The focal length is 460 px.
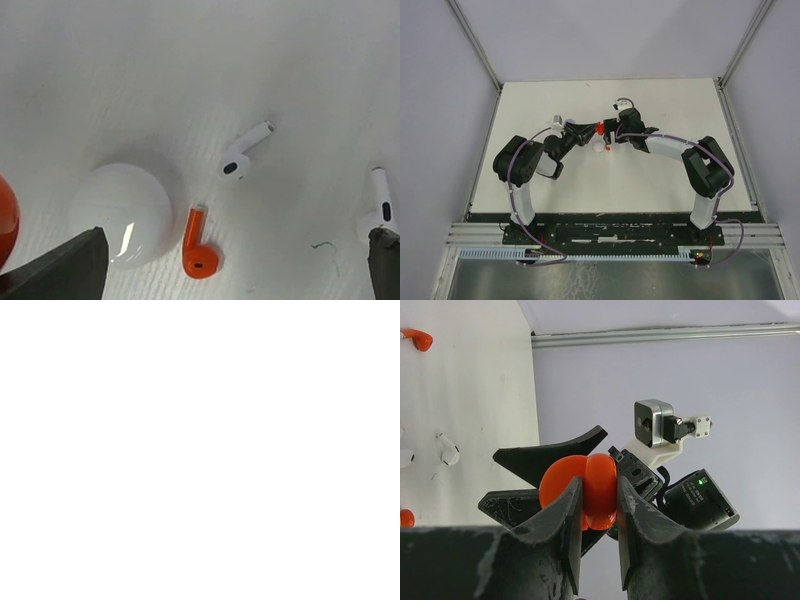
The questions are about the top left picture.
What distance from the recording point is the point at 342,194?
0.197m

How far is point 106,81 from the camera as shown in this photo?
0.235 metres

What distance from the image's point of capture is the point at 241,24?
0.216 metres

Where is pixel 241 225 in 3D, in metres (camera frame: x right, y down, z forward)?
(0.019, 0.035, 0.210)

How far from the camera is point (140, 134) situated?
0.228 m

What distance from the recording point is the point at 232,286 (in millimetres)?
209

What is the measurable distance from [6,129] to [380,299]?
203 mm

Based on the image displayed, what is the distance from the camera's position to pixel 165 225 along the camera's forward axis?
20.7cm

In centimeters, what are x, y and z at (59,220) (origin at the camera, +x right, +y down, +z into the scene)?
(-7.1, 3.6, 23.9)

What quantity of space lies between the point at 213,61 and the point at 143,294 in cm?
11.6

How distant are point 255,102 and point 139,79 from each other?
0.059m

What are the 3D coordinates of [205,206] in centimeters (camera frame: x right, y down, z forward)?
(0.3, 2.7, 21.6)

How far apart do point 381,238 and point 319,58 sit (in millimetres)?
98

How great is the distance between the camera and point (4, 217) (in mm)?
104

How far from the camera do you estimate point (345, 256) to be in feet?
0.639

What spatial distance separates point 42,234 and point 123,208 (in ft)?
0.201

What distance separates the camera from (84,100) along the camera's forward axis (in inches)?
9.38

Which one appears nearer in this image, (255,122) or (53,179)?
(255,122)

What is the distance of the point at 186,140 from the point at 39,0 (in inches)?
4.24

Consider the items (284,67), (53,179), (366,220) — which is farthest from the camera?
(53,179)

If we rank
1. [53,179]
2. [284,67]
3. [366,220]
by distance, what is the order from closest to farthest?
[366,220] → [284,67] → [53,179]

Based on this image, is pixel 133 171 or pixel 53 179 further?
pixel 53 179

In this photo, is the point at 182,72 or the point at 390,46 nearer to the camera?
the point at 390,46
